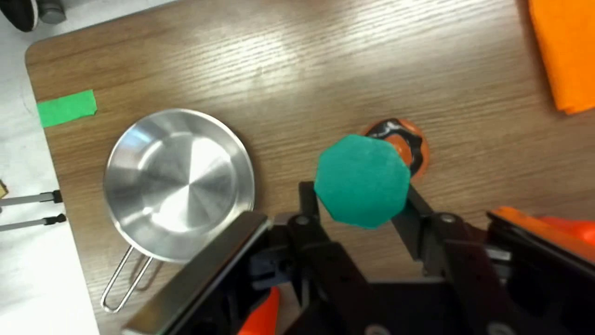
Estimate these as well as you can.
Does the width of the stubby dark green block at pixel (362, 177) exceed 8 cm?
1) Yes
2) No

2

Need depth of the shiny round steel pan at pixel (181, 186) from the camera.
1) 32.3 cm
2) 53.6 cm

1

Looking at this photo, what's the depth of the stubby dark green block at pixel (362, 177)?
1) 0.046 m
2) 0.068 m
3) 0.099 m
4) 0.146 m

4

